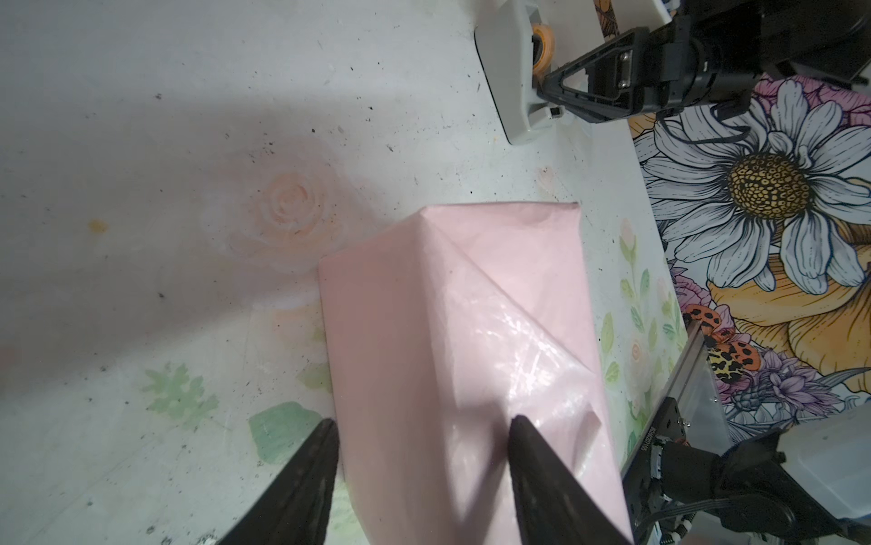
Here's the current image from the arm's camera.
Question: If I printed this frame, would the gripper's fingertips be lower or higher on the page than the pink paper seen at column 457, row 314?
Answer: lower

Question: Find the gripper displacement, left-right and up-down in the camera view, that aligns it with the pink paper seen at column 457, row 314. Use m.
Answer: right by 0.010, up by 0.037

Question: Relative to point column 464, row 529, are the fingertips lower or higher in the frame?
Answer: higher

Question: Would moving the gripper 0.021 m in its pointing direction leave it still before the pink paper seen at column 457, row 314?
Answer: no

